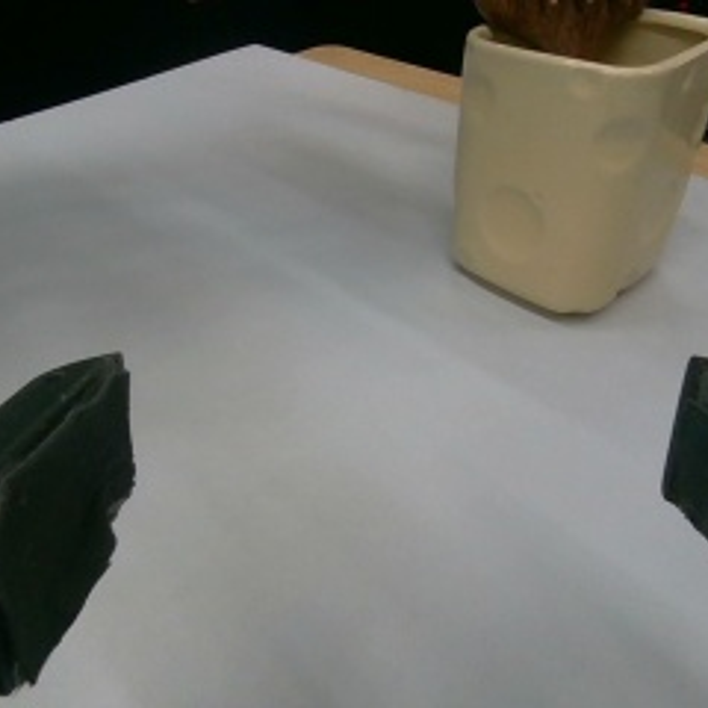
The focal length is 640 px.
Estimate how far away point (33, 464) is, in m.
0.07
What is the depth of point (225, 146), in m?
0.45
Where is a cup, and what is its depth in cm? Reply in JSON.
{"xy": [576, 151], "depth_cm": 23.2}
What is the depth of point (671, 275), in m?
0.31
